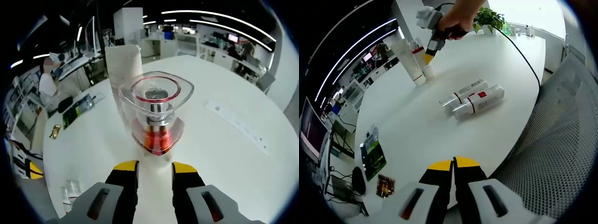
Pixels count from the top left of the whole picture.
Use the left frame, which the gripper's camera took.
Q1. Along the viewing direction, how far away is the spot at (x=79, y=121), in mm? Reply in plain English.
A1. Measured from the camera, the spot at (x=79, y=121) is 252 mm away.

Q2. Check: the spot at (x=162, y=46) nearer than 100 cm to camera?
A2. no

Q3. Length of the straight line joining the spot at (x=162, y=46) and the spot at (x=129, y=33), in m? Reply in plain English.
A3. The spot at (x=162, y=46) and the spot at (x=129, y=33) sit about 1.723 m from each other.

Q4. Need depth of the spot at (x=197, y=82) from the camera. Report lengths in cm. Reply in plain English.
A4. The camera is separated from the spot at (x=197, y=82) by 38.1 cm.

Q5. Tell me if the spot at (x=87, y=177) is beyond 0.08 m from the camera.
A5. yes

